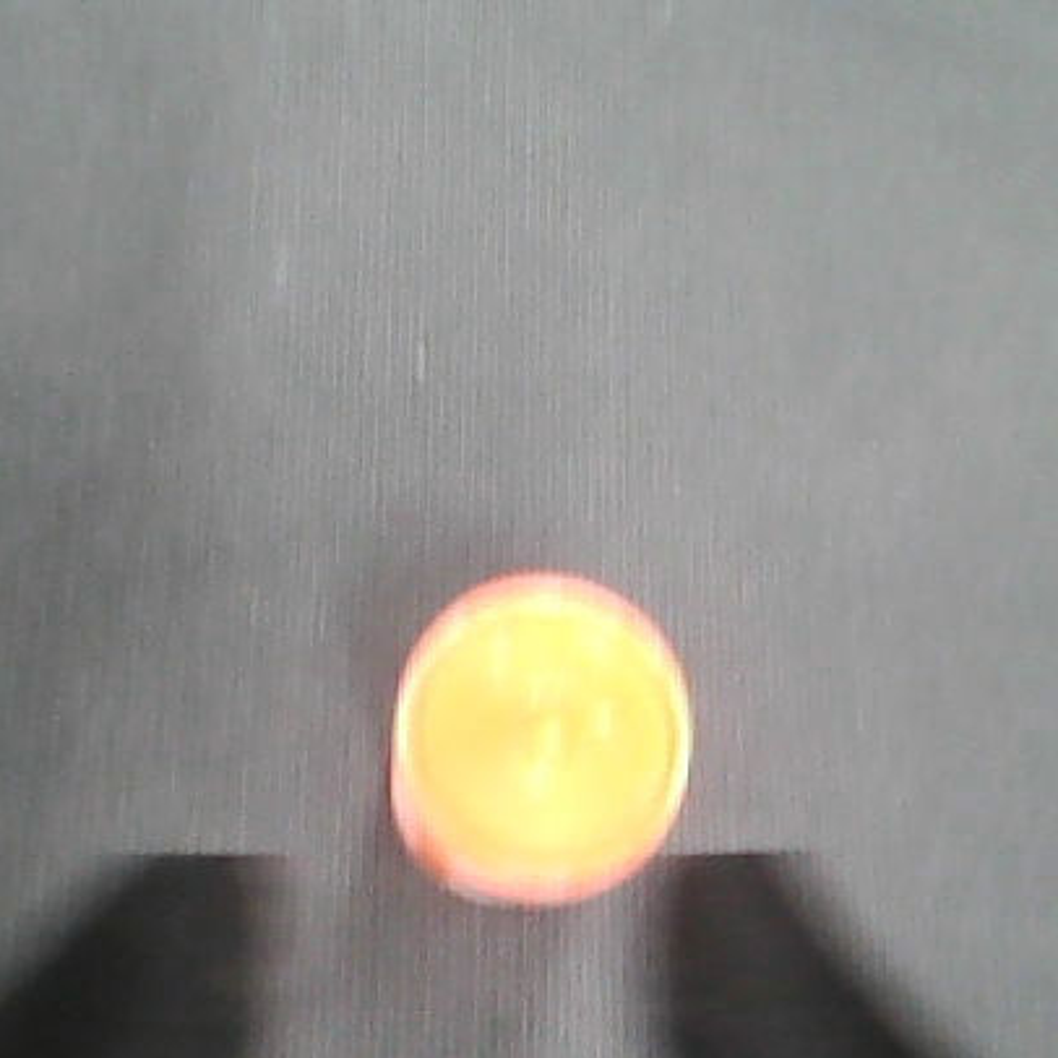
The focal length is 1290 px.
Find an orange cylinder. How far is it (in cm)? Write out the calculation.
Position in the image: (545, 736)
Edge pixels: (392, 737), (691, 737)
Span in pixels = 691 − 392 = 299 px
Physical span ≈ 4.5 cm
Depth = focal length × physical span / span in pixels = 1290 × 4.5 / 299 = 19.4 cm
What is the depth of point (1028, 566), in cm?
27.8
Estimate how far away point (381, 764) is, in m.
0.263
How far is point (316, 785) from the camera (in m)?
0.263
